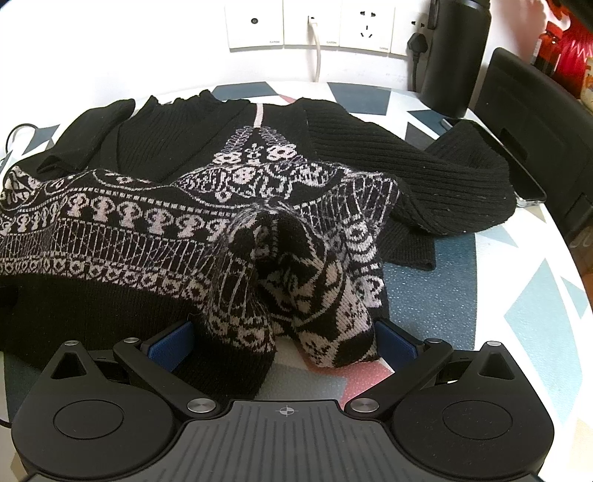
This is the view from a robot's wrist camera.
What's the z-distance of point <427, 299> from the camera? Say it as you would aloud. Answer: one hundred seventy millimetres
What's the z-distance of the black bottle seen at <456, 55> from the camera? Say it as you would aloud. Answer: two hundred fifty-one millimetres
What's the z-distance of point <320, 347> from the camera? Say it as you would aloud. Answer: one hundred nineteen millimetres
What's the z-distance of point <99, 116> from the camera? Say it as you would aloud. Answer: two hundred eighty-nine millimetres
What's the z-distance of point <245, 189> from the camera? Say it as you would aloud. Answer: one hundred seventy-nine millimetres
